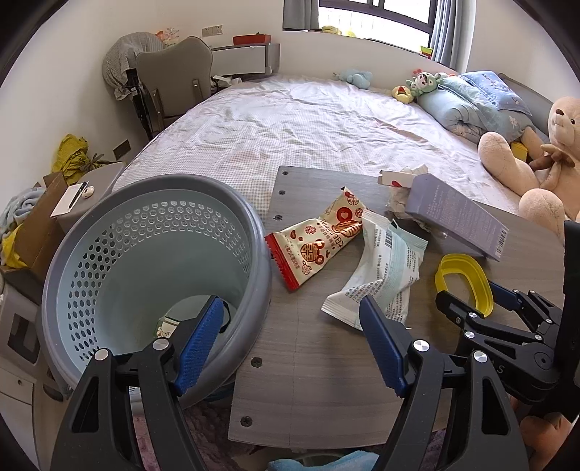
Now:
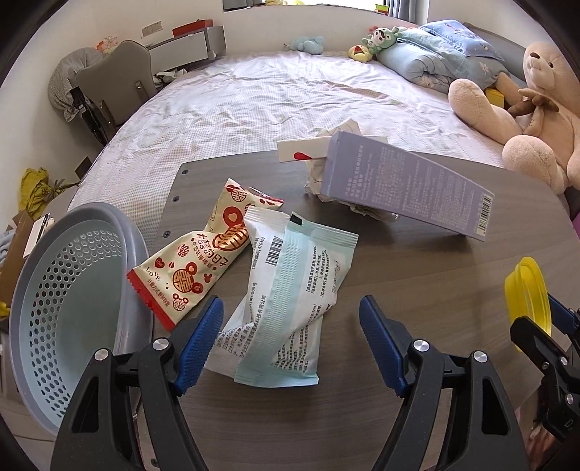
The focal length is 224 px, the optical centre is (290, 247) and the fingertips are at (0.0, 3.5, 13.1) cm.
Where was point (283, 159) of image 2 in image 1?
[384, 183]
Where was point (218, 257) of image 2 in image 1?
[339, 240]
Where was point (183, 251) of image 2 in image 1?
[310, 230]
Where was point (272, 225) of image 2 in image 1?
[380, 225]
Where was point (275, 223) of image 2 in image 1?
[382, 224]
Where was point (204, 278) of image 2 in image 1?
[326, 253]
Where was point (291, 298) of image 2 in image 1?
[400, 269]
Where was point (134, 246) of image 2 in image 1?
[257, 219]
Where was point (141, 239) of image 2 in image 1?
[257, 216]
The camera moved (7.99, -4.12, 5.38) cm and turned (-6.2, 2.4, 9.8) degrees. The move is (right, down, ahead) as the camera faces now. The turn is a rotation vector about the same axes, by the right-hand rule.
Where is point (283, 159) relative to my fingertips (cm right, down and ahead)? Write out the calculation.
Same point in image 1: (384, 183)
Lens distortion: too large to triangulate
Estimated depth ≈ 15.2 cm
Right of the camera ≈ -0.6 cm
Down from the camera ≈ -6.3 cm
Offset = (right, down, depth) - fingertips = (-0.6, -6.3, 15.2) - (0.0, 3.5, 13.1) = (-0.6, -9.8, 2.1) cm
Would closing now pinch that exact spot? no
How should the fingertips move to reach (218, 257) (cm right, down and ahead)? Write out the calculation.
Same point in image 1: (339, 240)
Lens distortion: small
Corrected for the turn = (339, 240) rotated by (6.2, -2.4, -9.8) degrees = (326, 208)
Disparity in x = 326 - 218 = 108 px
Pixels from centre = 326 - 290 = 36 px
Depth = (focal length × move right - pixels from centre × move ahead) / disparity = (224 × 7.99 - 36 × 5.38) / 108 = (1789.76 - 193.68) / 108 = 1596.08 / 108 = 14.8 cm
Right of the camera ≈ -5.0 cm
Down from the camera ≈ 0.7 cm
Offset = (right, down, depth) - fingertips = (-5.0, 0.7, 14.8) - (0.0, 3.5, 13.1) = (-5.0, -2.8, 1.7) cm
Would closing now pinch that exact spot? no
